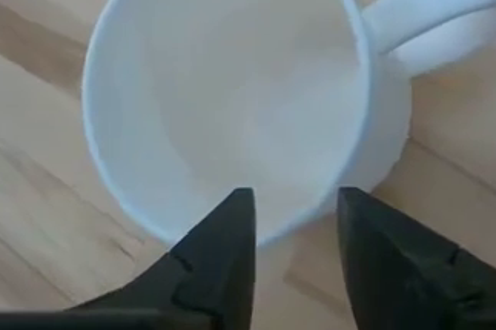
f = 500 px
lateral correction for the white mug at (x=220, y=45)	left
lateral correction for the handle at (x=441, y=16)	right
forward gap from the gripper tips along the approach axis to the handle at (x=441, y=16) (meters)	0.031
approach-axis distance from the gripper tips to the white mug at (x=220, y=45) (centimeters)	7.4
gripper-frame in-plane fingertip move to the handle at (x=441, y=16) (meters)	0.038 to the right, 0.036 up
